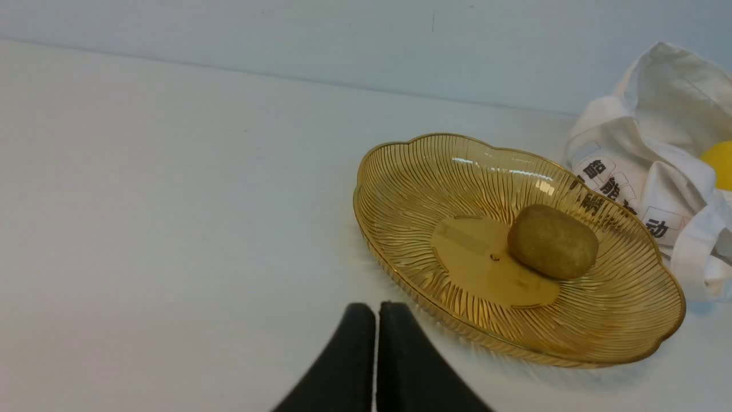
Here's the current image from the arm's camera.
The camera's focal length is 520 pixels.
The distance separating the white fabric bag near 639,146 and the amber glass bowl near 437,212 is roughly 7.7 inches.
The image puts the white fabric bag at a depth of 18.4 inches.
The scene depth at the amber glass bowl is 17.6 inches.
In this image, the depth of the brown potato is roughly 15.7 inches.
